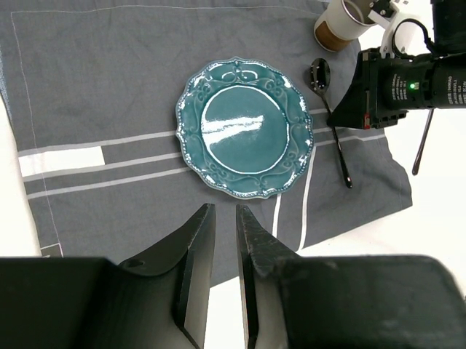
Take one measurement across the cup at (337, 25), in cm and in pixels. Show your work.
Real span ≈ 9.3 cm
Opposite edges: (314, 25), (373, 25)
Span in pixels = 373 - 314 = 59 px
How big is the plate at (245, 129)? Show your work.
Real span ≈ 20.3 cm
Opposite edges: (242, 58), (247, 198)
Span in pixels = √((247 - 242)² + (198 - 58)²) = 140 px
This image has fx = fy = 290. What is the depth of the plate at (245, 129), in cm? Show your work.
Depth = focal length · real span / span in pixels = 290 · 20.3 / 140 = 42.0 cm
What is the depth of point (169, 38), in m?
0.395
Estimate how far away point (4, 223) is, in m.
0.312
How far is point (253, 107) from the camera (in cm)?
41.9
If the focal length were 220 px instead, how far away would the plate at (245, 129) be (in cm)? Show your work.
Depth = focal length · real span / span in pixels = 220 · 20.3 / 140 = 31.9 cm
